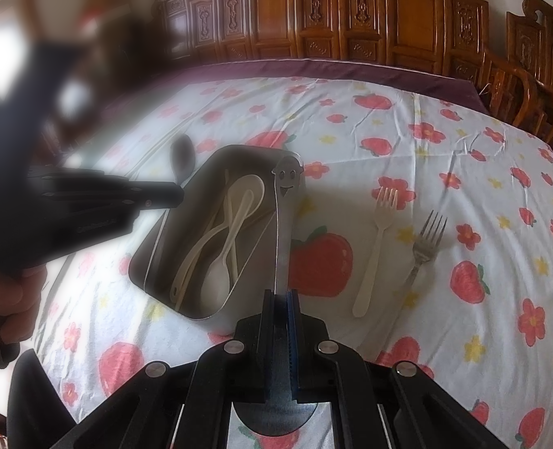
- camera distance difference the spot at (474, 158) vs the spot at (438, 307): 113 mm
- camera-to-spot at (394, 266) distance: 232 mm
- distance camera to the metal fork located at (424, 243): 240 mm
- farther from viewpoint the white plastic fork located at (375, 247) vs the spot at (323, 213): the spot at (323, 213)
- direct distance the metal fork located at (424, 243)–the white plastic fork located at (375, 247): 58 mm
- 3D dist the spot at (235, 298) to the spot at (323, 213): 148 mm
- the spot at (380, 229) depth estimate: 260 mm
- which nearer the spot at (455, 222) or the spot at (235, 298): the spot at (235, 298)
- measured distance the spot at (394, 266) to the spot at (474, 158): 269 mm
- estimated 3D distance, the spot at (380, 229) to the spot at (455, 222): 102 mm
